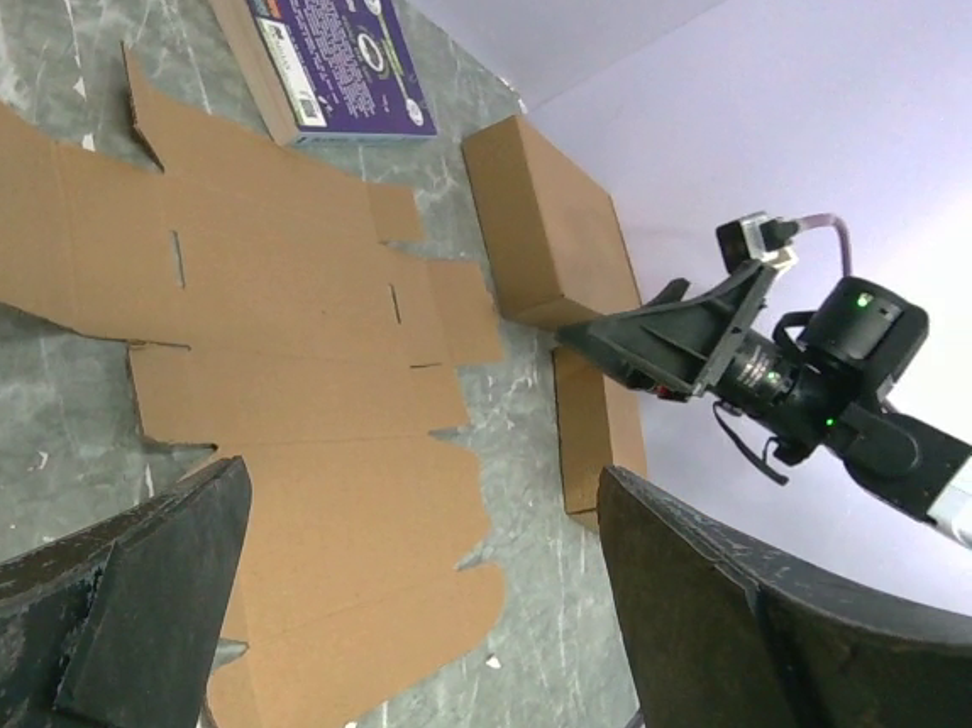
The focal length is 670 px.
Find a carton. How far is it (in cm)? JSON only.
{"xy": [300, 346], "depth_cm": 37.5}
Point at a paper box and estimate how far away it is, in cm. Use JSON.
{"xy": [601, 435], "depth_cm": 61.0}
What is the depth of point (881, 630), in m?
0.064
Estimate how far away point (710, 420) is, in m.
0.758
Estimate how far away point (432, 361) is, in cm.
48.7
